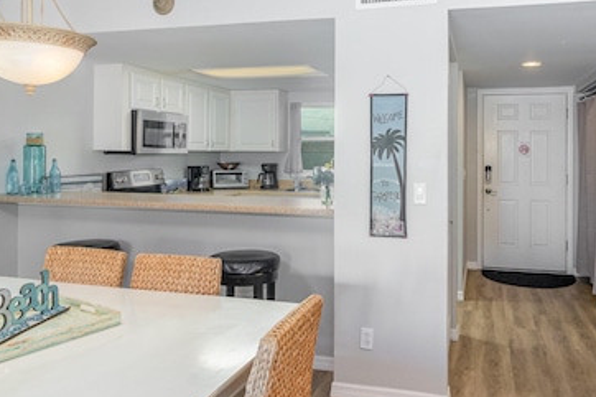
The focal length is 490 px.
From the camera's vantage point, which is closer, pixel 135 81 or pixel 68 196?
pixel 68 196

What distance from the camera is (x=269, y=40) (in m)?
3.18

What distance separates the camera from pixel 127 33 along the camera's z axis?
3.14 metres

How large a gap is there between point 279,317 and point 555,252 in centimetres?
458

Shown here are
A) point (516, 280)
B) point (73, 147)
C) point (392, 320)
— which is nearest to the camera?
point (392, 320)

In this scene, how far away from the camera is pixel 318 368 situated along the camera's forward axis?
3.16 m

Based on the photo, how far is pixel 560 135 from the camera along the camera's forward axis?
16.8ft

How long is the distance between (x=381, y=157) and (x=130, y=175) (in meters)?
2.77

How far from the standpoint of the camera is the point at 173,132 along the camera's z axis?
4.76m

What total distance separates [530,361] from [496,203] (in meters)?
2.69

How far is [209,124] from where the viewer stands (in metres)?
5.50

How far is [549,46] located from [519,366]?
2.14 metres

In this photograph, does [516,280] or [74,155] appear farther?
[516,280]

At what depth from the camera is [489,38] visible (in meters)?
2.98

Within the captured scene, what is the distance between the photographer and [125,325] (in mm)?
1759

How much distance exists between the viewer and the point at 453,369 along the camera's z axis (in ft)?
9.93

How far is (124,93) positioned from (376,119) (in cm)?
249

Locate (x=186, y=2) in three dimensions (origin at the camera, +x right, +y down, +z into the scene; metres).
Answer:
(-0.65, -1.17, 2.88)

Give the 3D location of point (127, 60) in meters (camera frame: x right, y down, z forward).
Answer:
(-1.36, -1.13, 4.00)

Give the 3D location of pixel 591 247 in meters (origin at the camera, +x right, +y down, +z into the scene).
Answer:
(3.04, 0.51, 4.77)

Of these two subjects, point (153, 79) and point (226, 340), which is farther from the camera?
point (153, 79)

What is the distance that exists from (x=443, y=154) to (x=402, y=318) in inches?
35.7

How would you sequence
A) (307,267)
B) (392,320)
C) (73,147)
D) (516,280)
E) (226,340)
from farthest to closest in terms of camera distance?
(516,280) → (73,147) → (307,267) → (392,320) → (226,340)
